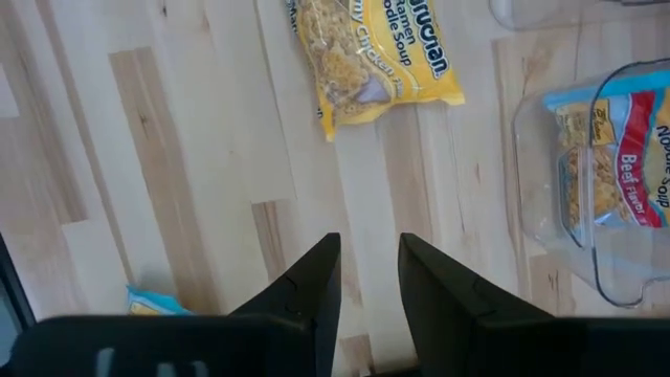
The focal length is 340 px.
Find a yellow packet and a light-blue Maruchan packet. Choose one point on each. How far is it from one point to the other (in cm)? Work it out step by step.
Yellow packet: pixel (371, 41), depth: about 26.3 cm
Light-blue Maruchan packet: pixel (148, 303), depth: about 31.0 cm
Offset in the image plane: about 29.9 cm
Depth offset = 31.0 - 26.3 = 4.7 cm
Distance = sqrt(offset in the image plane^2 + depth offset^2) = sqrt(29.9^2 + 4.7^2) = 30.3 cm
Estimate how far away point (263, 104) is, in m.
0.301
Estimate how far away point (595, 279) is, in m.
0.235
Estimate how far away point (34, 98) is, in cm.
28.9
